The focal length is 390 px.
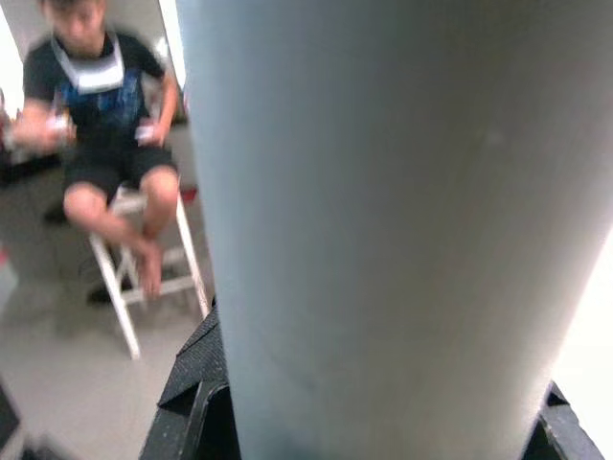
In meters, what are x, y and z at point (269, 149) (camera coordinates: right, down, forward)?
(-0.004, -0.008, 0.043)

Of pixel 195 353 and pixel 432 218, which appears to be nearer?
pixel 432 218

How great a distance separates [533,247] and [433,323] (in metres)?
0.01

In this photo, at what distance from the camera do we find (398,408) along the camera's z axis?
53 millimetres

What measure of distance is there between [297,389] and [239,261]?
0.02 meters

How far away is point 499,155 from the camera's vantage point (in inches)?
1.50

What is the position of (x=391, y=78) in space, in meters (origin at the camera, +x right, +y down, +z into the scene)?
(0.008, -0.014, 0.036)

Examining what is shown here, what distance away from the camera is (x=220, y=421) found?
0.06m

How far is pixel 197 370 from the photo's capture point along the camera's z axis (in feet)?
0.22

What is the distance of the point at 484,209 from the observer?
0.131ft

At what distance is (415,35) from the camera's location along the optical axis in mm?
34

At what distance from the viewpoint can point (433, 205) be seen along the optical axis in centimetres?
4.0

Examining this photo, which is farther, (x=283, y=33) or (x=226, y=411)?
(x=226, y=411)

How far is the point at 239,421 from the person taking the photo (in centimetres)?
6.1

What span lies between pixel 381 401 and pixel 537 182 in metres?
0.03

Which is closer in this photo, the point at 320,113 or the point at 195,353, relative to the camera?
the point at 320,113

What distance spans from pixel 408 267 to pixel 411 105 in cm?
1.7

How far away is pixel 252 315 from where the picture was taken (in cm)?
5.4

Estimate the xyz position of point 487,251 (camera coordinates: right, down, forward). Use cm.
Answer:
(2.0, 0.3, 4.2)

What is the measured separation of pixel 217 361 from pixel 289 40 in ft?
0.17

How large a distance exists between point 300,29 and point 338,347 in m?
0.04
